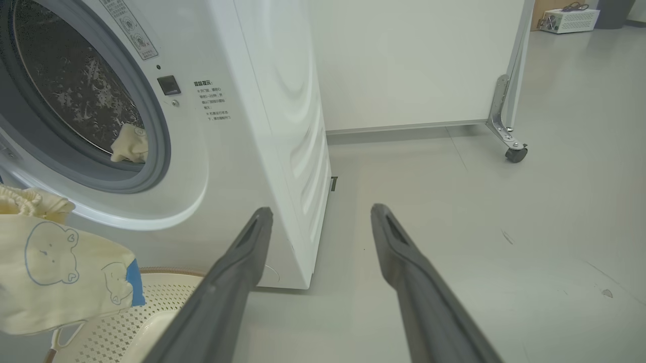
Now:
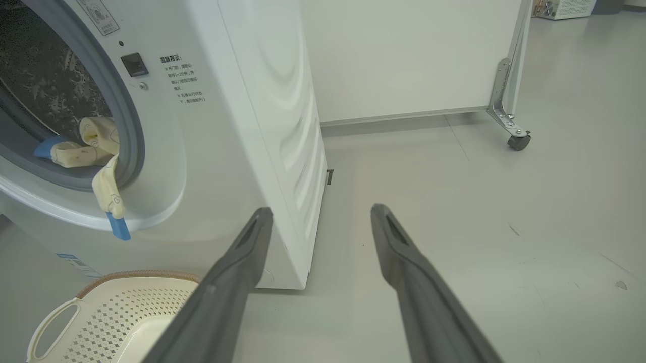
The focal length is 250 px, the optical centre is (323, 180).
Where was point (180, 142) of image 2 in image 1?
[205, 152]
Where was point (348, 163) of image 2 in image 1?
[352, 170]
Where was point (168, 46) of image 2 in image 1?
[200, 71]
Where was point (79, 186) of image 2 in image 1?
[107, 188]
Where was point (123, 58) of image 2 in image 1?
[159, 79]
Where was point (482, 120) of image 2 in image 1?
[482, 132]
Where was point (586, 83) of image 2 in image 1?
[584, 98]
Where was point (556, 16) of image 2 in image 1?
[559, 30]
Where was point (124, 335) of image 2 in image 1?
[137, 327]
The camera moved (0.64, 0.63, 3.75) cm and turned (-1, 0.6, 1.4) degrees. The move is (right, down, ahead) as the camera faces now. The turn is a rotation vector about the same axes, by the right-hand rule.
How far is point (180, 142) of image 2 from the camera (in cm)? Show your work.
In image 1: (205, 152)
Lens distortion: small
Corrected for the turn = (205, 152) rotated by (1, -0.6, -1.4) degrees = (201, 150)
Parallax in x = 201 - 180 = 21 px
Pixels from centre = 201 - 323 = -122 px
Depth = (focal length * move right - pixels from centre * move ahead) / parallax = (250 * 0.64 - (-122) * 3.75) / 21 = (160 - (-457.5)) / 21 = 617.5 / 21 = 29.4 cm
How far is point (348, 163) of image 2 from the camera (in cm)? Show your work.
In image 1: (352, 170)
Lens distortion: small
Corrected for the turn = (352, 170) rotated by (1, -0.6, -1.4) degrees = (349, 165)
Parallax in y = 165 - 163 = 2 px, too small to triangulate
Depth by eye ~ 83.1 cm
